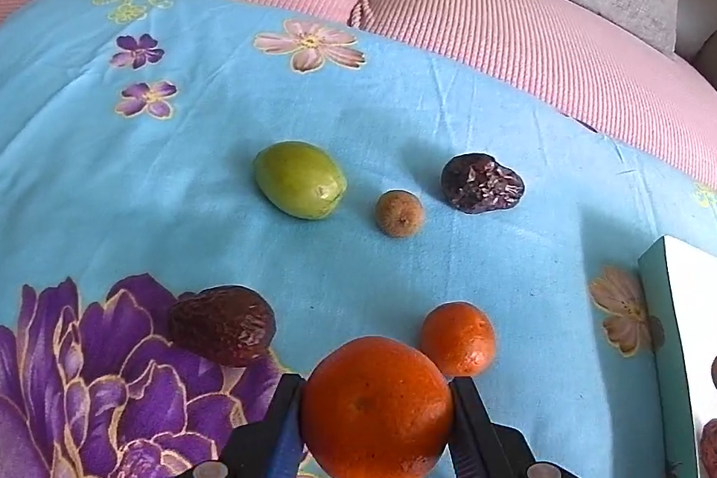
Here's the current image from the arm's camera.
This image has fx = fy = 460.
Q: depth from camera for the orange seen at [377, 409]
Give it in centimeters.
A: 9.7 cm
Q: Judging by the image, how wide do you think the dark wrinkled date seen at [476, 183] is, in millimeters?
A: 35 mm
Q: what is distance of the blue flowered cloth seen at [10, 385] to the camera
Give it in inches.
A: 5.6 in
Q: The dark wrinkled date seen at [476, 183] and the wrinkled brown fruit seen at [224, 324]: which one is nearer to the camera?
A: The wrinkled brown fruit
